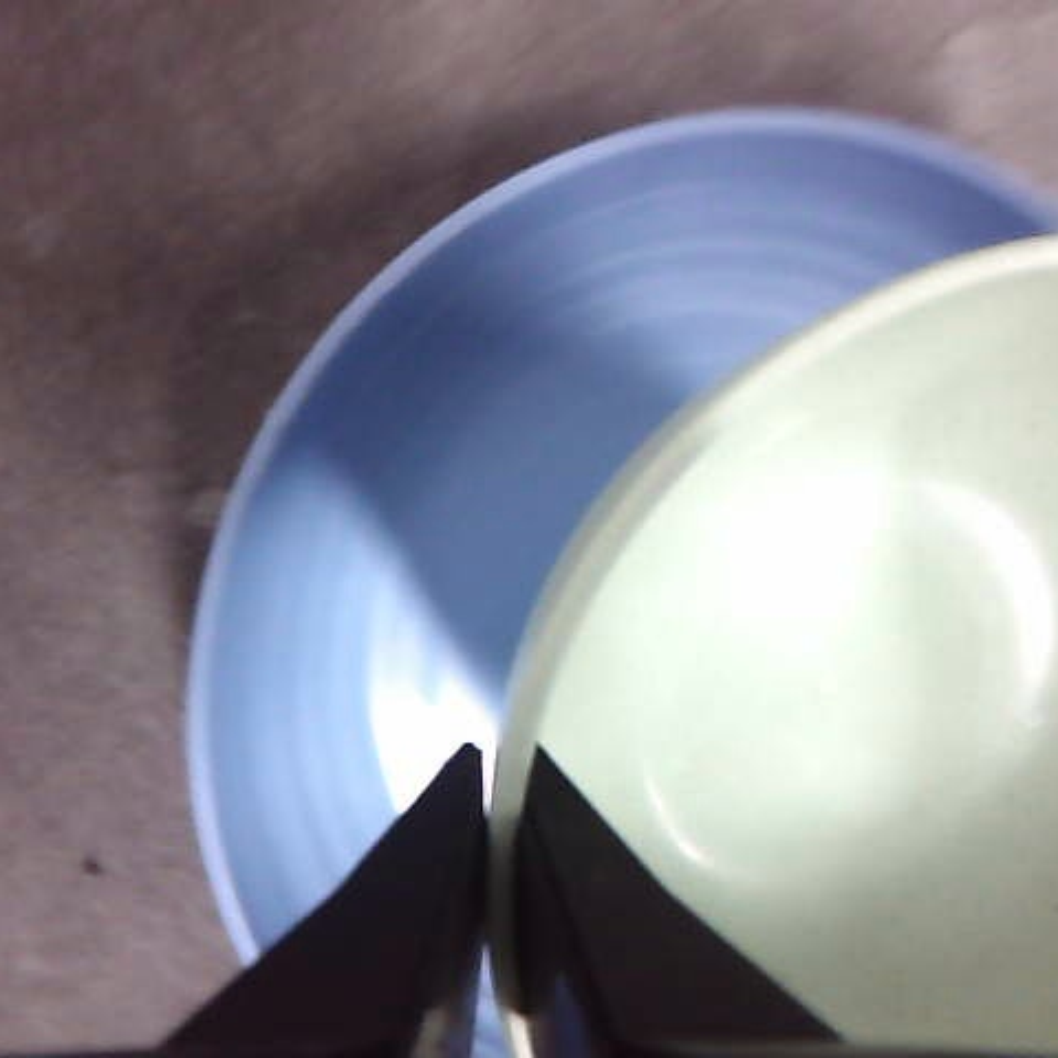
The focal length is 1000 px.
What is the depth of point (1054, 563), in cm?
15.7
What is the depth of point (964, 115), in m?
0.198
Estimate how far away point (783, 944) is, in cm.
15.4
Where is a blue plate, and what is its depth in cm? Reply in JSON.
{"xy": [448, 430], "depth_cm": 17.7}
